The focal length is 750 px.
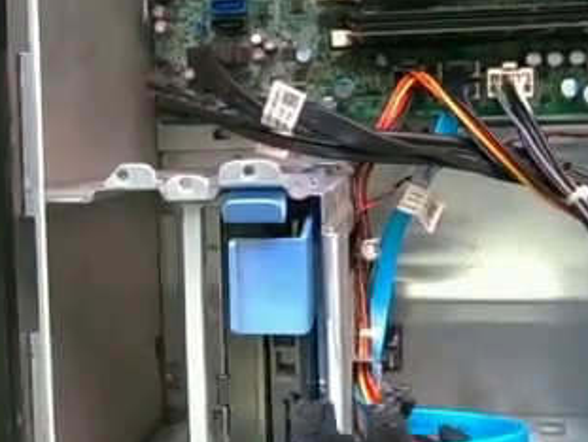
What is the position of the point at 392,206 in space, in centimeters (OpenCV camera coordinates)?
(4.0, -0.6, 30.6)

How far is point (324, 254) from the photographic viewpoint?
0.215 meters

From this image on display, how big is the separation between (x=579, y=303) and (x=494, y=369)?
5.0 centimetres

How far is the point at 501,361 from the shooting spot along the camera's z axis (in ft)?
1.175

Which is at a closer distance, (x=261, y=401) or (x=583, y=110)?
(x=261, y=401)

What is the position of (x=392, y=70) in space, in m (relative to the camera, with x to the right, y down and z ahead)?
(0.044, -0.067, 0.328)

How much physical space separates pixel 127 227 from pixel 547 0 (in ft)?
0.680

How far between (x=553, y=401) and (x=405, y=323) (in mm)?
77

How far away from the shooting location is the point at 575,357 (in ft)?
1.157

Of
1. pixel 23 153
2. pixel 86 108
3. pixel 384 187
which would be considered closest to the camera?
pixel 23 153

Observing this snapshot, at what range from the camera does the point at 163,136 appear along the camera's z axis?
36.0 cm

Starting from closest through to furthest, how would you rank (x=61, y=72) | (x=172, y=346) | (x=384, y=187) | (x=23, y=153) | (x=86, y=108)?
(x=23, y=153) → (x=61, y=72) → (x=86, y=108) → (x=384, y=187) → (x=172, y=346)

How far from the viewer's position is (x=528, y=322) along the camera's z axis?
354 millimetres

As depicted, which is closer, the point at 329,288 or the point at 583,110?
the point at 329,288

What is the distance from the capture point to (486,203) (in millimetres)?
349

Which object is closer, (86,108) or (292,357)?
(292,357)

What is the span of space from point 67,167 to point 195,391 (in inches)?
3.63

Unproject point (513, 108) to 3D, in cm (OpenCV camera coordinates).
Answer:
(8.6, -4.4, 28.7)

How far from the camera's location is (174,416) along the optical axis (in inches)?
14.55

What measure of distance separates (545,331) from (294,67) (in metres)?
0.170

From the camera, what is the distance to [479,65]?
1.043 feet

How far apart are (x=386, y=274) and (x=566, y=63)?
12.1 centimetres

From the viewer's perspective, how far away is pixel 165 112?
34.3 cm
